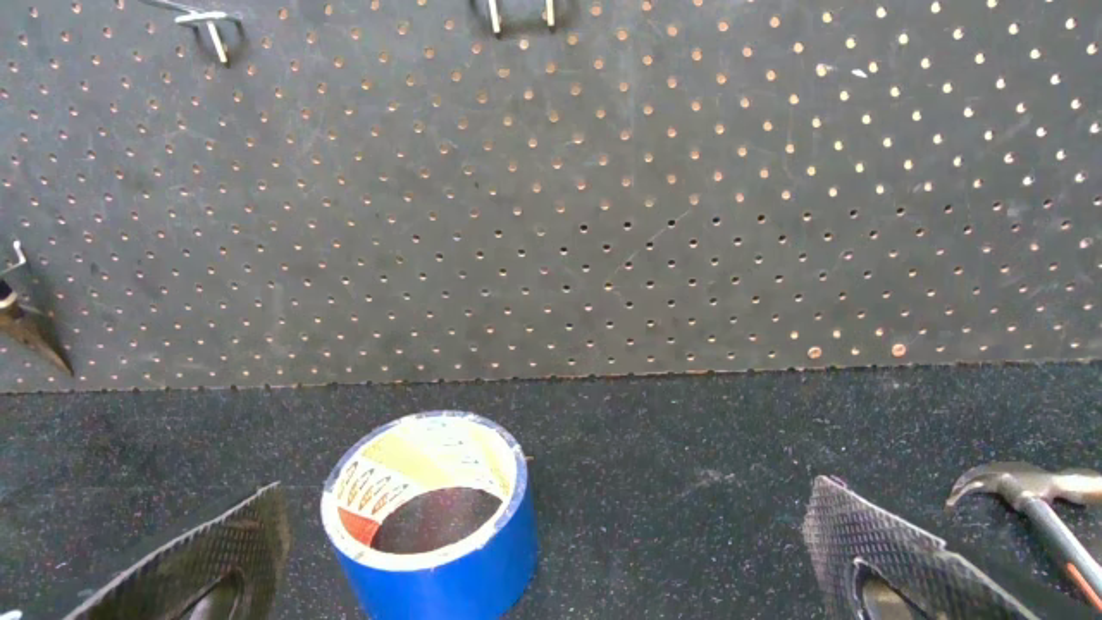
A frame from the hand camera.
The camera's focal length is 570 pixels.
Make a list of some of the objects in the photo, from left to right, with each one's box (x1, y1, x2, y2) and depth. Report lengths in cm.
1. blue tape roll: [322, 412, 537, 620], 22.1 cm
2. claw hammer: [945, 462, 1102, 611], 25.3 cm

